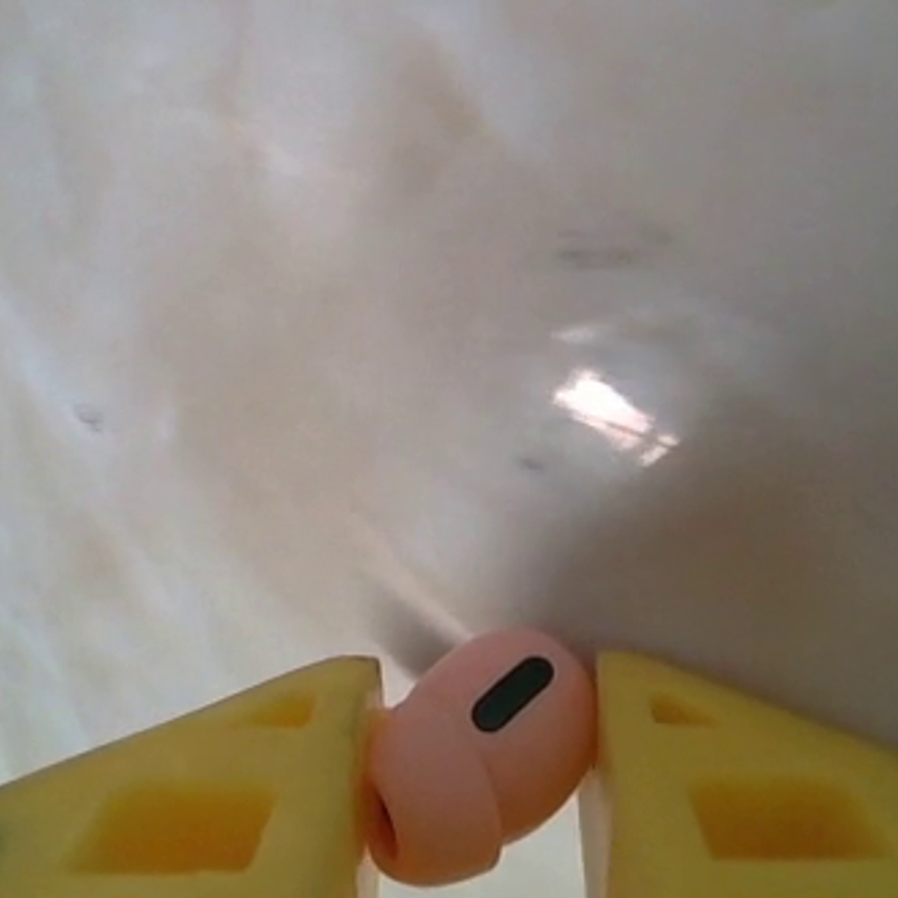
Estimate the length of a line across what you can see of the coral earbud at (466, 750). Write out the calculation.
True size ≈ 1.4 cm
Edge pixels: (412, 688), (533, 826)
Apparent size = √((533 − 412)² + (826 − 688)²) = 184 px
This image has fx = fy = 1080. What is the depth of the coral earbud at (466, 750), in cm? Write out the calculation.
Distance = focal length × true size ÷ apparent size = 1080 × 1.4 ÷ 184 = 8.2 cm
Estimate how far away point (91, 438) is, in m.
0.141
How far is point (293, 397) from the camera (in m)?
0.114
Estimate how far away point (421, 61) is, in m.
0.095
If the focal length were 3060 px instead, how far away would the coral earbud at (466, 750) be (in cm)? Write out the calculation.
Distance = focal length × true size ÷ apparent size = 3060 × 1.4 ÷ 184 = 23.3 cm
